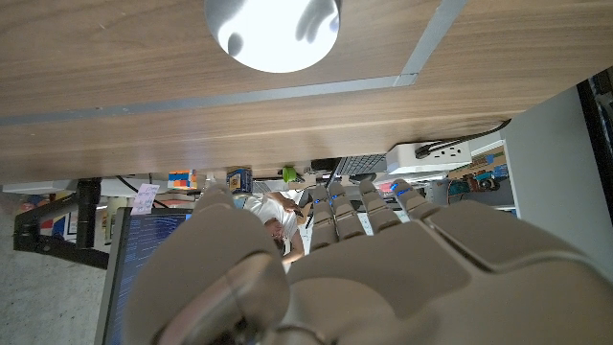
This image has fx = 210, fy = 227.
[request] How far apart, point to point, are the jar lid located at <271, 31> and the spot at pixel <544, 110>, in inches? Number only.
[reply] 69.5
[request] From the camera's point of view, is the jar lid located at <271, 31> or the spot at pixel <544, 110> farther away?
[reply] spot at pixel <544, 110>
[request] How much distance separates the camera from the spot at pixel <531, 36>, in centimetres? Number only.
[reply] 17.7
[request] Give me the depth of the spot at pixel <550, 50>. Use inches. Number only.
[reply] 7.6
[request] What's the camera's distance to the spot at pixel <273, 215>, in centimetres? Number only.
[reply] 178.9
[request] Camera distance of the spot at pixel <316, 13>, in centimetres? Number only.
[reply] 12.4
